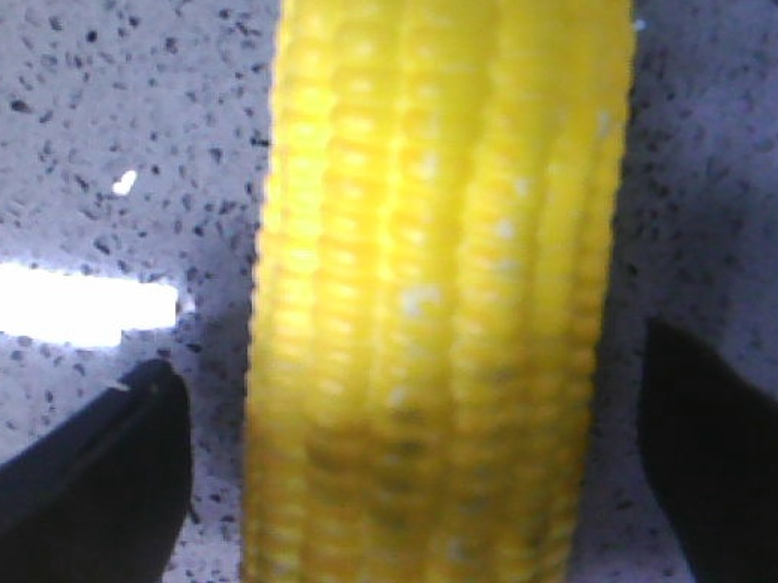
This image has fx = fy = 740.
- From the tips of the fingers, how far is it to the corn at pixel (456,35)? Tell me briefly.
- roughly 61 mm
